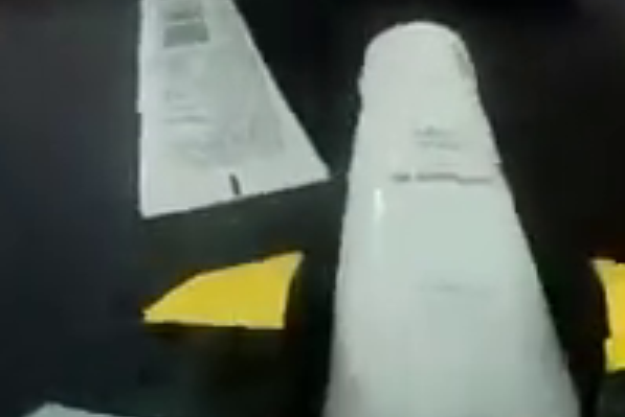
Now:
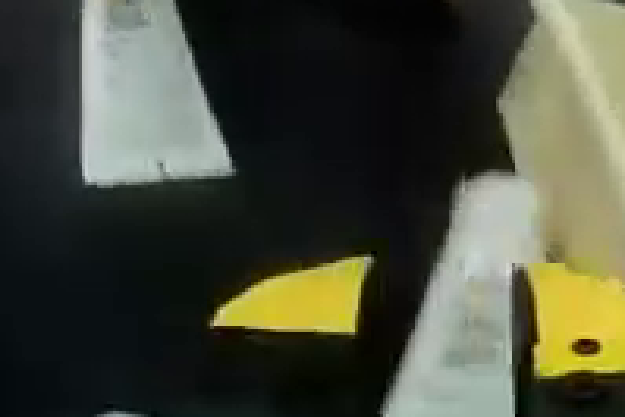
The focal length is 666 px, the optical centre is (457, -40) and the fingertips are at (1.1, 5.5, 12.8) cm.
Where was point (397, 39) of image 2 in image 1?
[517, 12]
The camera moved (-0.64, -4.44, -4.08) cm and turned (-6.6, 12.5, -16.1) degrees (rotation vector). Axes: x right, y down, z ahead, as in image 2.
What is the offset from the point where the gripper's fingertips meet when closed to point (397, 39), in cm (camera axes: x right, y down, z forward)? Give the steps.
Match in image 1: (517, 12)
Lens distortion: small
With the camera's turn undone = (517, 12) rotated by (6.6, -12.5, 16.1) degrees = (367, -70)
Parallax in y = -70 - 39 = -109 px
Pixels from centre = -70 - (-40) = -30 px
Depth = (focal length * move down - pixels from centre * move ahead) / parallax = (666 * (-4.44) - (-30) * (-4.08)) / (-109) = (-2957.04 - 122.4) / (-109) = -3079.44 / (-109) = 28.3 cm
Right of the camera = (x - centre x) * depth / focal length = (397 - 457) * 28.3 / 666 = -2.5 cm
Down from the camera = (y - centre y) * depth / focal length = (39 - (-40)) * 28.3 / 666 = 3.4 cm
From the fingertips = (right, down, depth) - fingertips = (-2.5, 3.4, 28.3) - (1.1, 5.5, 12.8) = (-3.6, -2.1, 15.5) cm
Between the fingers? no
